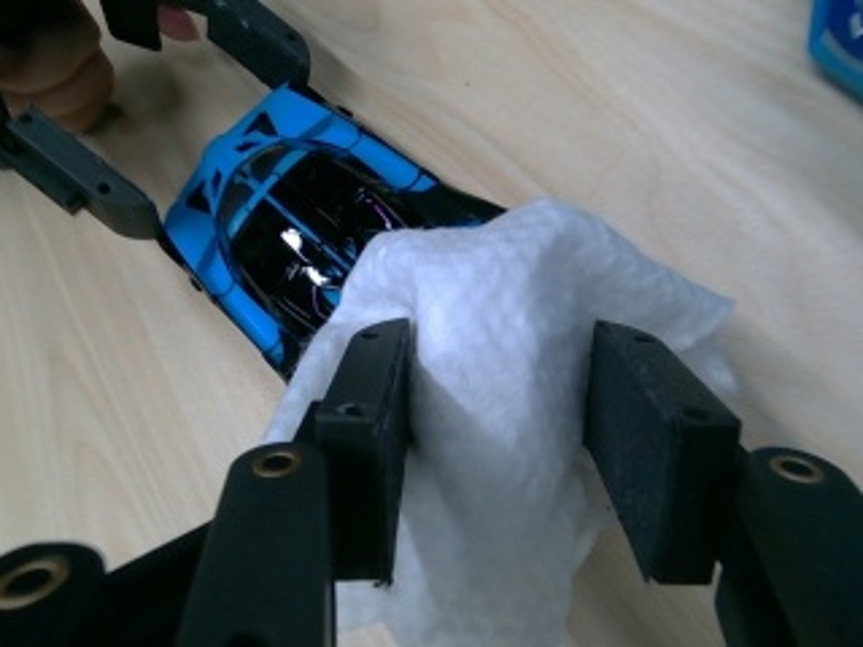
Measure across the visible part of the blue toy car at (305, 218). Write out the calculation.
Actual size ≈ 6.6 cm
Opposite edges: (213, 297), (390, 148)
Size in the image = sqrt((390 - 213)^2 + (297 - 148)^2) = 231 px
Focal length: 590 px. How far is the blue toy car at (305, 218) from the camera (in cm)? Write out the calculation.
Depth = focal length * actual size / size in the image = 590 * 6.6 / 231 = 16.9 cm
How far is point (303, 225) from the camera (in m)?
0.16
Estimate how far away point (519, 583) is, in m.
0.09
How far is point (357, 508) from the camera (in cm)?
6.9
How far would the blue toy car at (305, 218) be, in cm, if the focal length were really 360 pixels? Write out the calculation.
Depth = focal length * actual size / size in the image = 360 * 6.6 / 231 = 10.3 cm
